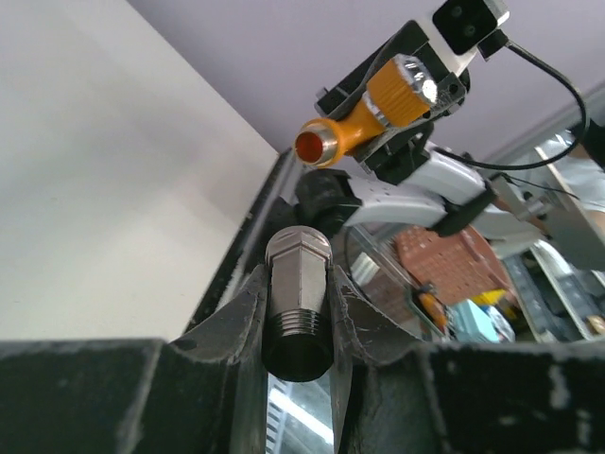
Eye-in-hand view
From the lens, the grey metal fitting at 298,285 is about 114 mm away.
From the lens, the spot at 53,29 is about 471 mm away.
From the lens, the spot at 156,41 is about 649 mm away.
